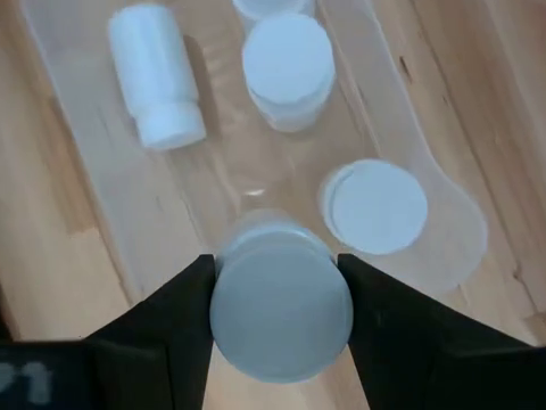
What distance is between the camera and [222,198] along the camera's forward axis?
22.7 centimetres

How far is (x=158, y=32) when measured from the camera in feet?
0.611

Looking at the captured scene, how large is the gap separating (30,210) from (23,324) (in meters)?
0.082

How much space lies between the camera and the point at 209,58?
22.2 cm

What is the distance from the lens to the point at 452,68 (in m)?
0.209

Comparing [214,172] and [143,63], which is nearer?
[143,63]

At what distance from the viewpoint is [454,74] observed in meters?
0.209

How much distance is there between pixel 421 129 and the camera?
213 mm

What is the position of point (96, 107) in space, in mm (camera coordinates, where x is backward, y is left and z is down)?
(-231, 115, -63)

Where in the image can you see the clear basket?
(451,216)

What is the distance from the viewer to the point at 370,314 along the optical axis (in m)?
0.085

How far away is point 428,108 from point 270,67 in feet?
0.359

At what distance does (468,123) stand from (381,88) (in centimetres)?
5.1

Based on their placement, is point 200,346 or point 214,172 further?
point 214,172

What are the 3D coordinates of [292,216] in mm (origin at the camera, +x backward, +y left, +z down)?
(-220, -11, 7)

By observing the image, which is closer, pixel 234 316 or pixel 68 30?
pixel 234 316

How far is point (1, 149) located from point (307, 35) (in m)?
0.224

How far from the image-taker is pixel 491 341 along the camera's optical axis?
0.200ft
